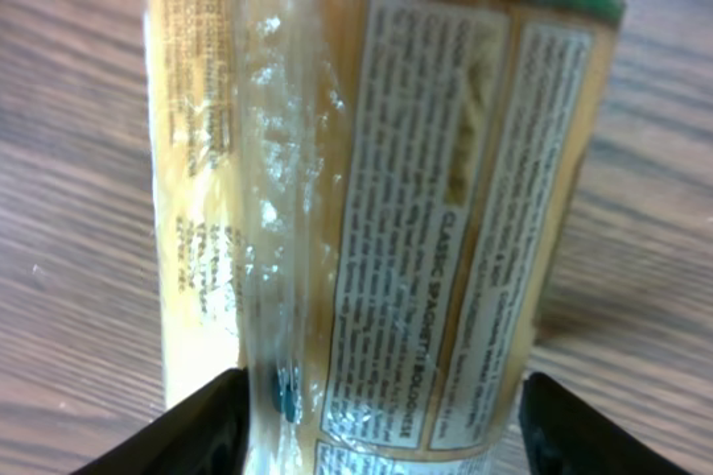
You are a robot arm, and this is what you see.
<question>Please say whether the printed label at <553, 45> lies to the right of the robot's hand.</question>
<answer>yes</answer>
